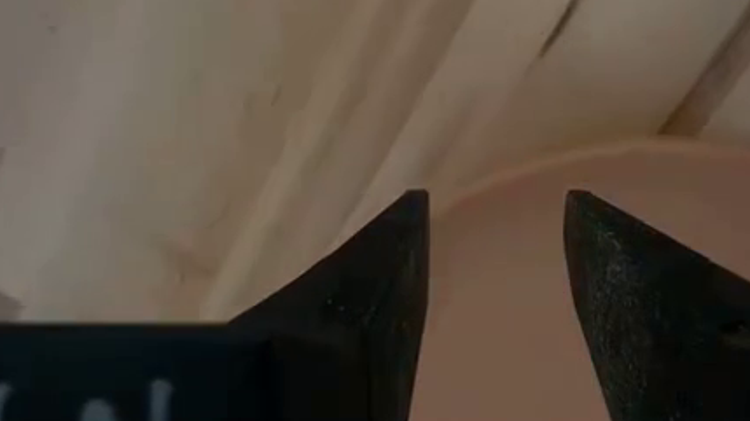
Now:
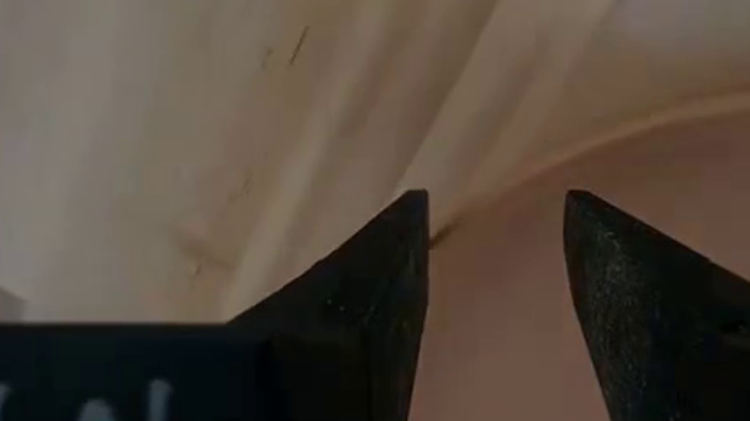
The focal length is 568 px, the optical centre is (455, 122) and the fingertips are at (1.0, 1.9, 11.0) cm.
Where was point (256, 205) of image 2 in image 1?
[237, 224]
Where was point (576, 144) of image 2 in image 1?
[502, 179]
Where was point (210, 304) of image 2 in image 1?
[192, 308]
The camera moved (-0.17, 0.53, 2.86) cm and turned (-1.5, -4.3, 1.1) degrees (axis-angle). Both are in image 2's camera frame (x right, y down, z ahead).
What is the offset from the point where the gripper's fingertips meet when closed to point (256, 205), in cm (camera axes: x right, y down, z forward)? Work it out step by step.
Same point in image 1: (237, 224)
Lens distortion: small
Without the rotation = (237, 224) rotated by (1.5, 4.3, -1.1) degrees = (287, 210)
Disparity in x = 287 - 256 = 31 px
Pixels from centre = 287 - 455 = -168 px
Depth = (focal length * move right - pixels from centre * move ahead) / disparity = (568 * (-0.17) - (-168) * 2.86) / 31 = (-96.56 - (-480.48)) / 31 = 383.92 / 31 = 12.4 cm
Right of the camera = (x - centre x) * depth / focal length = (256 - 455) * 12.4 / 568 = -4.3 cm
Down from the camera = (y - centre y) * depth / focal length = (205 - 122) * 12.4 / 568 = 1.8 cm
Offset = (right, down, depth) - fingertips = (-4.3, 1.8, 12.4) - (1.0, 1.9, 11.0) = (-5.3, -0.1, 1.4) cm
Would closing now pinch that exact spot? no
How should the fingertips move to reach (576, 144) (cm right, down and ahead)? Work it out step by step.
Same point in image 1: (502, 179)
Lens distortion: small
Without the rotation = (502, 179) rotated by (1.5, 4.3, -1.1) degrees = (546, 163)
Disparity in x = 546 - 576 = -30 px
Pixels from centre = 546 - 455 = 91 px
Depth = (focal length * move right - pixels from centre * move ahead) / disparity = (568 * (-0.17) - 91 * 2.86) / (-30) = (-96.56 - 260.26) / (-30) = -356.82 / (-30) = 11.9 cm
Right of the camera = (x - centre x) * depth / focal length = (576 - 455) * 11.9 / 568 = 2.5 cm
Down from the camera = (y - centre y) * depth / focal length = (144 - 122) * 11.9 / 568 = 0.5 cm
Offset = (right, down, depth) - fingertips = (2.5, 0.5, 11.9) - (1.0, 1.9, 11.0) = (1.5, -1.4, 0.9) cm
Would closing now pinch that exact spot? maybe
